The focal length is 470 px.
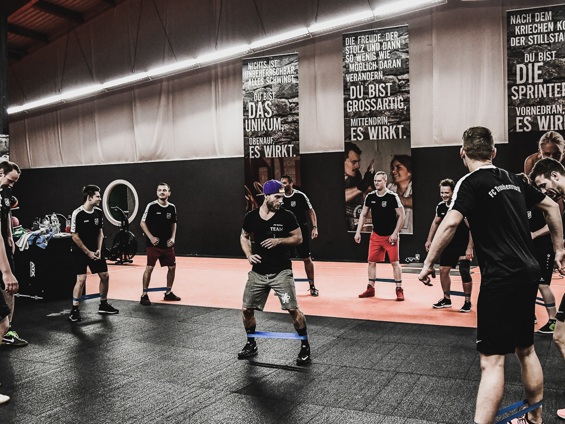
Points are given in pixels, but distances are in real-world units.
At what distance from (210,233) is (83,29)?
25.1ft

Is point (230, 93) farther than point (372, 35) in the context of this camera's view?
Yes

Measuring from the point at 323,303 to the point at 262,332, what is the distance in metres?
2.74

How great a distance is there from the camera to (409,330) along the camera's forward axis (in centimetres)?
528

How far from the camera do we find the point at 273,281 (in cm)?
426

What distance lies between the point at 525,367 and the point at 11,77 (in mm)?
18210

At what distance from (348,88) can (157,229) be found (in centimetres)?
607

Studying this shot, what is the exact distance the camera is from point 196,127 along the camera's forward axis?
13.3m

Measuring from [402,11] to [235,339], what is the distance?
26.9 feet

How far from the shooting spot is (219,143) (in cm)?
1309

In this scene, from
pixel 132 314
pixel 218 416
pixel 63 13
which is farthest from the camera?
pixel 63 13

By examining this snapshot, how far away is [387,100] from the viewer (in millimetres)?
10710

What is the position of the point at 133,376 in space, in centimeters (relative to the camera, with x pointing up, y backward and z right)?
(-137, -392, -125)

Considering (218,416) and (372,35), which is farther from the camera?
(372,35)

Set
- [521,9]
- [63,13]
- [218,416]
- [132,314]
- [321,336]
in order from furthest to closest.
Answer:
1. [63,13]
2. [521,9]
3. [132,314]
4. [321,336]
5. [218,416]

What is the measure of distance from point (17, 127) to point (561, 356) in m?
18.3

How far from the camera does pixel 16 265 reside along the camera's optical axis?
7559 mm

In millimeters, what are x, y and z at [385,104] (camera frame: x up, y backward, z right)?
(2432, -10747, 2314)

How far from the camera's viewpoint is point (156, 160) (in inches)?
552

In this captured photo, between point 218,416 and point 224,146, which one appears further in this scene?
point 224,146

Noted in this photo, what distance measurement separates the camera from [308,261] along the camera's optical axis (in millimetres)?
7389

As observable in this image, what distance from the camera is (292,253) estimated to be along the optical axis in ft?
36.5

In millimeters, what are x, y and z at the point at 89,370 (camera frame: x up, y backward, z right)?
(-1385, -4071, -1688)
